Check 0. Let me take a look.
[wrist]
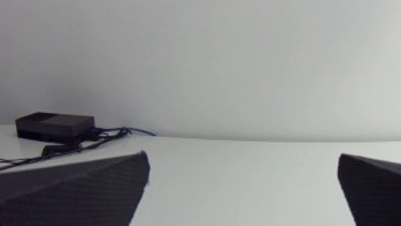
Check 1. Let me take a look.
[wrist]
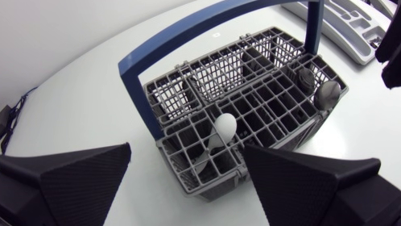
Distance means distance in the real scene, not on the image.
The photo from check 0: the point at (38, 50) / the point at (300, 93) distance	845 mm
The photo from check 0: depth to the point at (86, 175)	78 mm
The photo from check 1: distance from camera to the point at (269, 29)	235 mm
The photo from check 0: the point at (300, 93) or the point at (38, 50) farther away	the point at (38, 50)
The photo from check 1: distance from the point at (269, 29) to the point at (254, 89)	117 mm
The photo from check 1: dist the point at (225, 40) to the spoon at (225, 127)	325 mm
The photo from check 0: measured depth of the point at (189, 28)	776 mm
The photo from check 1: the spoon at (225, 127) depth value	164 mm
